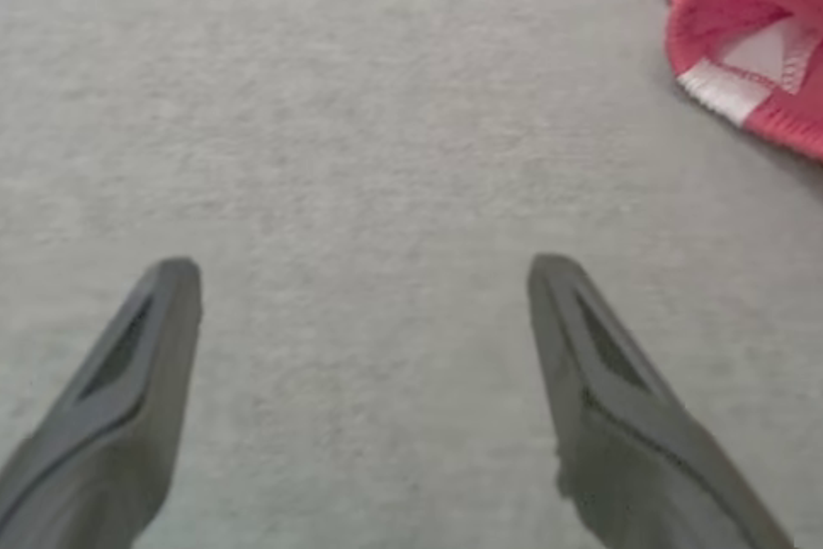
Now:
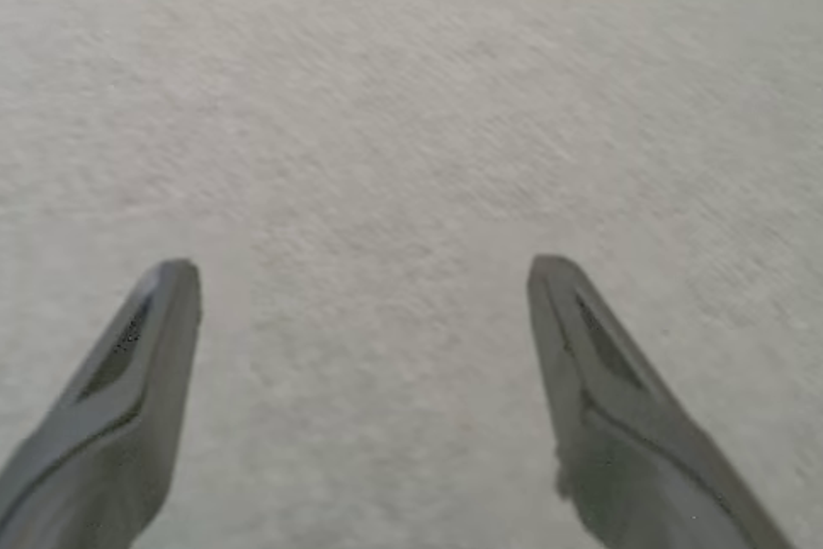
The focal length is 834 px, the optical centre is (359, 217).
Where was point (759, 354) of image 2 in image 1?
out of view
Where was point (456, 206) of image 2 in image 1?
out of view
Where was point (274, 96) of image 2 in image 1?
out of view
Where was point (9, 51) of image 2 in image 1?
out of view
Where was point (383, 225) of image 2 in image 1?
out of view
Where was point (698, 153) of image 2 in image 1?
out of view
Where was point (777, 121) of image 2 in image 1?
out of view
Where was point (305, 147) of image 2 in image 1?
out of view
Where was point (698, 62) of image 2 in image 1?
out of view
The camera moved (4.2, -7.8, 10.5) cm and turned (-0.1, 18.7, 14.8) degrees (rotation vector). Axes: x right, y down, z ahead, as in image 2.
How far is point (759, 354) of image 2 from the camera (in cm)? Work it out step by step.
Same point in image 1: out of view, so can't triangulate
Estimated depth ≈ 16.3 cm
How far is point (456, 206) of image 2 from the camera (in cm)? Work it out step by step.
Same point in image 1: out of view, so can't triangulate
Estimated depth ≈ 18.0 cm
